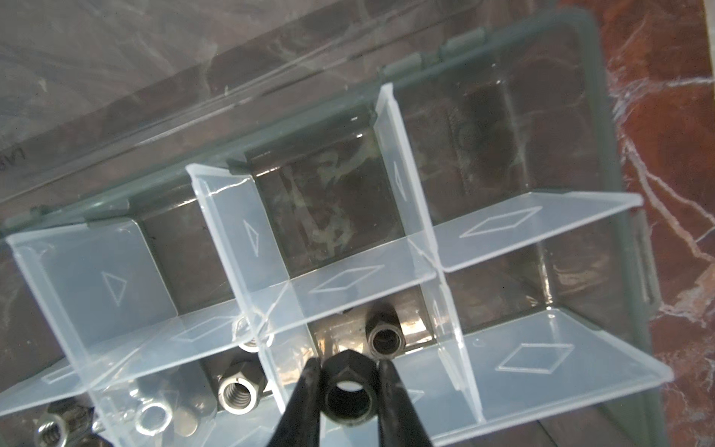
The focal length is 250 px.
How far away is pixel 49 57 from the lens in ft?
0.43

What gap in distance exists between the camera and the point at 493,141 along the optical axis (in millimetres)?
141

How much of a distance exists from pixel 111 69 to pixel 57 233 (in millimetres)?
89

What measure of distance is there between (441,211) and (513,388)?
8.3 cm

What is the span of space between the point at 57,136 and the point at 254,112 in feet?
0.38

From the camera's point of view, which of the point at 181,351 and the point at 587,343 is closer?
the point at 181,351

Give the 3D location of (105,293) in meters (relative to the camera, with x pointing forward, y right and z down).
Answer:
(0.113, -0.117, 0.031)

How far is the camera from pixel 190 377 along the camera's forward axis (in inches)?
5.75

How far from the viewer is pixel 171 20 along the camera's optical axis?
0.429ft

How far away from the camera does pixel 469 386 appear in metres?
0.10

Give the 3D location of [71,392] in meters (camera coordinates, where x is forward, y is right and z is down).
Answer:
(0.097, -0.115, 0.064)

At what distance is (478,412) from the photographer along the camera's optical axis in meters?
0.10

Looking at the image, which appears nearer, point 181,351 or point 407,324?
point 181,351

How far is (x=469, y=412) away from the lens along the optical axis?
0.355 ft

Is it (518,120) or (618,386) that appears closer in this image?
(618,386)

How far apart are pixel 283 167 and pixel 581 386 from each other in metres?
0.16

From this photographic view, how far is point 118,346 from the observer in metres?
0.11
